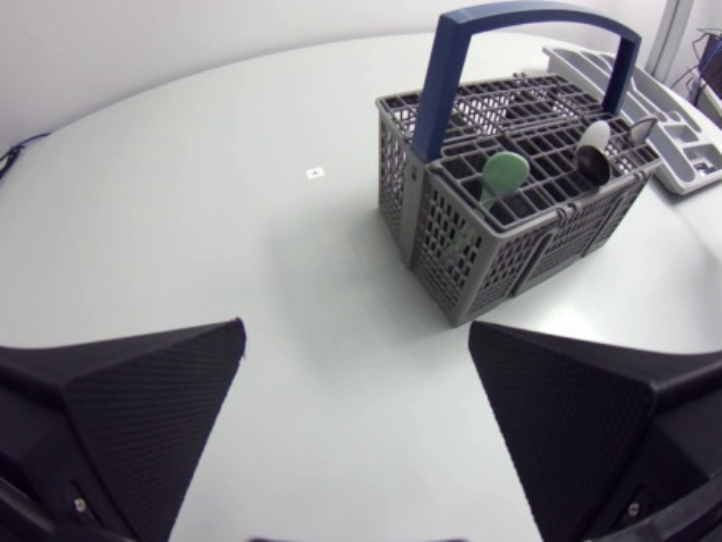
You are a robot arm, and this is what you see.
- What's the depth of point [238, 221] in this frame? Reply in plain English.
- It's about 33.8 cm away.
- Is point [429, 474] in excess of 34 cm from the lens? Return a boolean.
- false
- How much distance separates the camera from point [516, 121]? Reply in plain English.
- Point [516, 121] sits about 23.0 cm away.
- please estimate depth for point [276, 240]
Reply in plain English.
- That's 32.5 cm.
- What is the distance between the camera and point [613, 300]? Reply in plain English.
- 28.3 cm from the camera.
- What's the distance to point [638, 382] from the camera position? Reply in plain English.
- Roughly 4.4 cm.
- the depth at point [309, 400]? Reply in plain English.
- About 24.5 cm from the camera.
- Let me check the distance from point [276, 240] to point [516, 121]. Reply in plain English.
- Close to 23.0 cm.
